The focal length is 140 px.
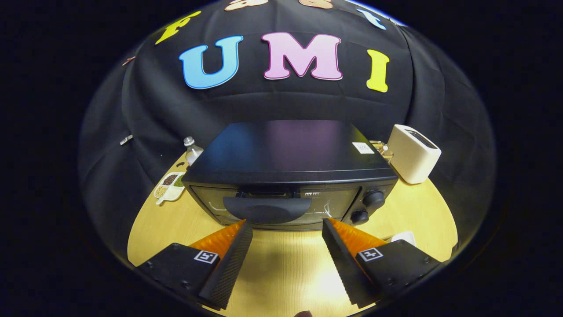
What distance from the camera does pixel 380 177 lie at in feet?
0.508

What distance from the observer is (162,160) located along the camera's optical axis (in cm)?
69.4

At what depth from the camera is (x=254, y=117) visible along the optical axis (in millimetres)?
699

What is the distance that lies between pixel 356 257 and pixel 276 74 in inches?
29.46

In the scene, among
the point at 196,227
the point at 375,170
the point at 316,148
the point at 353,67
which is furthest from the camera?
the point at 353,67

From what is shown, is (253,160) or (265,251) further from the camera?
(265,251)

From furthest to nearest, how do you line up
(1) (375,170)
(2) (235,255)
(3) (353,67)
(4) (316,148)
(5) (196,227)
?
1. (3) (353,67)
2. (5) (196,227)
3. (4) (316,148)
4. (1) (375,170)
5. (2) (235,255)

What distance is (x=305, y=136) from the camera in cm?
24.5

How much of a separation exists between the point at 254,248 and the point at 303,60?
0.824 m

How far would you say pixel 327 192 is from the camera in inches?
6.60

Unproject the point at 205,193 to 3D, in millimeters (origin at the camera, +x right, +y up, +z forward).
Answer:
(-117, -49, 182)

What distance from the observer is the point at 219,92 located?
0.586 meters

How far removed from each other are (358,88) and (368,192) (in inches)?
28.56

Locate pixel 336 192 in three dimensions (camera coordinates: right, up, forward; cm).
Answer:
(6.2, -3.9, 16.8)

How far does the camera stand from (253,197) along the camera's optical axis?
171 mm

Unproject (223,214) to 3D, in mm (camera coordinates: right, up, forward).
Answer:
(-112, -101, 225)

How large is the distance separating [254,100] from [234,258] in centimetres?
72.4

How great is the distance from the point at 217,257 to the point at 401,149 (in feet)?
1.896

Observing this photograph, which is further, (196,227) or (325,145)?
(196,227)

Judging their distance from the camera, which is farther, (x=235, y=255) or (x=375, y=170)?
(x=375, y=170)

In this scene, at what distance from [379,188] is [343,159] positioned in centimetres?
7.0

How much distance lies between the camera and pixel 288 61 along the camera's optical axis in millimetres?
514

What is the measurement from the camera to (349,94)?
627 mm
